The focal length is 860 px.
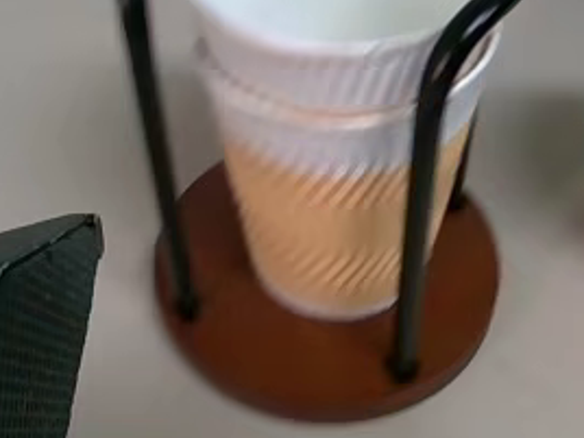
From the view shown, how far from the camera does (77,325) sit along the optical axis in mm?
97

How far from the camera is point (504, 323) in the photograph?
9.94 inches

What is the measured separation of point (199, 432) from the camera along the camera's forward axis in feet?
0.769

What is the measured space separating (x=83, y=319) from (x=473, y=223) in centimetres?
17.8

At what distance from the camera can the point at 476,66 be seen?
182mm

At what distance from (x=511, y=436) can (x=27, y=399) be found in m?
0.177

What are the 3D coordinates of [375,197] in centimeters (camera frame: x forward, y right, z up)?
(19.5, 1.9, 0.5)

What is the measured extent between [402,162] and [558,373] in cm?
9.4

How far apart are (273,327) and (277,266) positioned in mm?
20

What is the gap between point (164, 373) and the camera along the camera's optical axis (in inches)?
9.71

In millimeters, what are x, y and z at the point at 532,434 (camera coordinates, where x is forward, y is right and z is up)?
(231, 64, -58)

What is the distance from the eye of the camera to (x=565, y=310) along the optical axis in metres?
0.254

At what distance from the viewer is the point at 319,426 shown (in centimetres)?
23.3

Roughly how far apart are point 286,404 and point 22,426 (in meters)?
0.151

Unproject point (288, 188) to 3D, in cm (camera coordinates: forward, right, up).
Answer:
(19.5, -0.1, 0.7)

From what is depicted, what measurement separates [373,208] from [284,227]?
0.025 m

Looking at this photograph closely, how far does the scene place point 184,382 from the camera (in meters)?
0.244

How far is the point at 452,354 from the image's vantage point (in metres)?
0.232
